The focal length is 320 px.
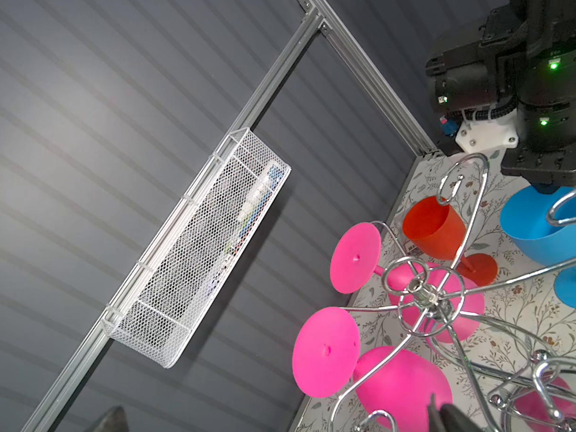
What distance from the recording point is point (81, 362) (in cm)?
50.8

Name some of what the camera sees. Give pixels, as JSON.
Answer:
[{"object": "hanging pink glass", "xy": [399, 389]}]

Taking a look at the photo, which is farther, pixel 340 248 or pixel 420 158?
pixel 420 158

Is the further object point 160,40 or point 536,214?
point 160,40

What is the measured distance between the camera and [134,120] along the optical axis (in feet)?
1.91

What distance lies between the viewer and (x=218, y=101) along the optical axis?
66.7 cm

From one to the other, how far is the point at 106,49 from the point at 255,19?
317 millimetres

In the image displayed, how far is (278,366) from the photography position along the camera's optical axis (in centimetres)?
71.2

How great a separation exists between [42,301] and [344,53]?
81.7 cm

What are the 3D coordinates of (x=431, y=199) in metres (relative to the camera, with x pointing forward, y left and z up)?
(0.550, -0.245, 0.024)

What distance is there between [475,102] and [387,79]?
1.929 ft

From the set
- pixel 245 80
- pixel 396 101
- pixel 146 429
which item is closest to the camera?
pixel 146 429

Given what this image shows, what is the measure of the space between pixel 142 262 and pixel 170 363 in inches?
7.10

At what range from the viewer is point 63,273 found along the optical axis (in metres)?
0.51

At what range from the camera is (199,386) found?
2.028ft

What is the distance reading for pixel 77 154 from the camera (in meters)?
0.53

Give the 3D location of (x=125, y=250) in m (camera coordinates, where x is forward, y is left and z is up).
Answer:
(0.563, 0.297, -0.060)

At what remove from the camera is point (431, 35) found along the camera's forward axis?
0.72 m
